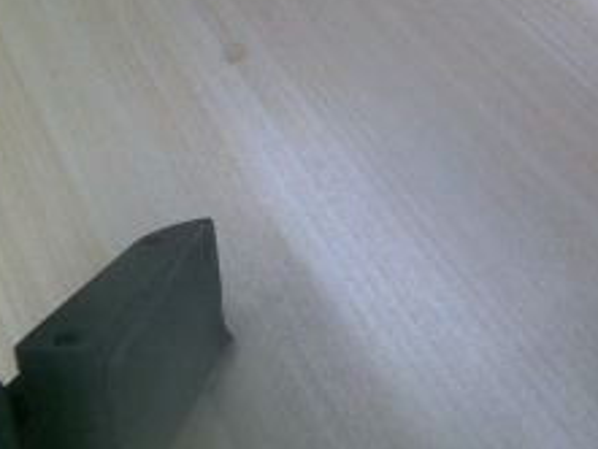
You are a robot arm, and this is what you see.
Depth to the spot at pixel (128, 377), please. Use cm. ~6.8 cm
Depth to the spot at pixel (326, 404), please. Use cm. ~10.0 cm
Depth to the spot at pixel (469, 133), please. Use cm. ~11.9 cm
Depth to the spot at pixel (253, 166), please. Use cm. ~12.4 cm
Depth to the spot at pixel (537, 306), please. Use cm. ~10.0 cm
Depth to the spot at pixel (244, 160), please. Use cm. ~12.5 cm
